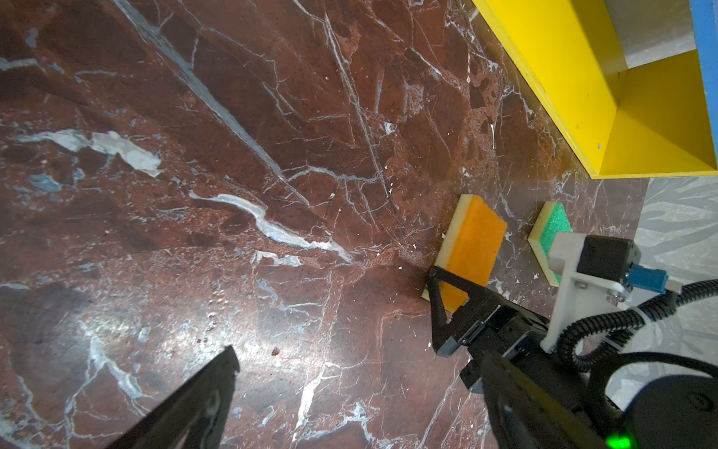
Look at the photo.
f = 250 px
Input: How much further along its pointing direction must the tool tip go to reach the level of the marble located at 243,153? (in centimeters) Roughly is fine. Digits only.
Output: 11
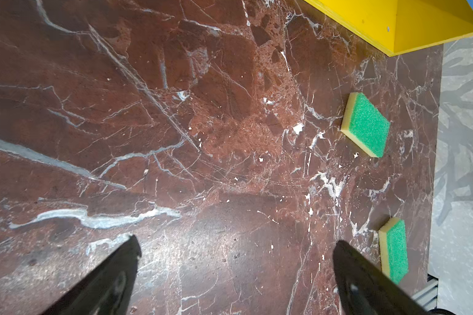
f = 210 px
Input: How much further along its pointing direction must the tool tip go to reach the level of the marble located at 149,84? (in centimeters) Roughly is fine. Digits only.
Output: 13
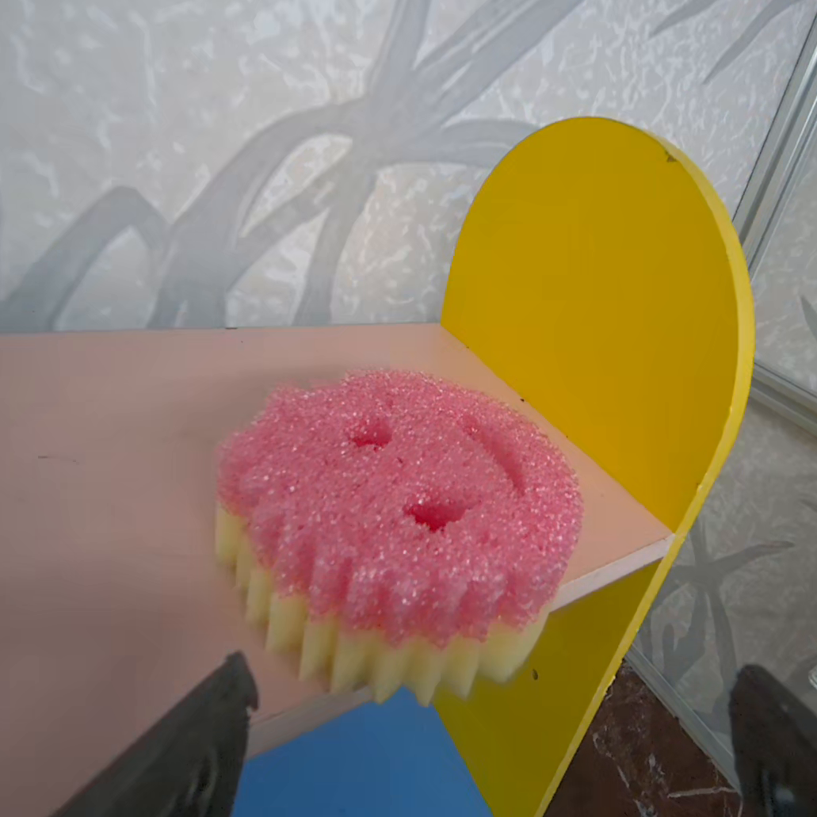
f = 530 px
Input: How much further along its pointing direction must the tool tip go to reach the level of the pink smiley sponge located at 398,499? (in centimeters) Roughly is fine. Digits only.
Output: 5
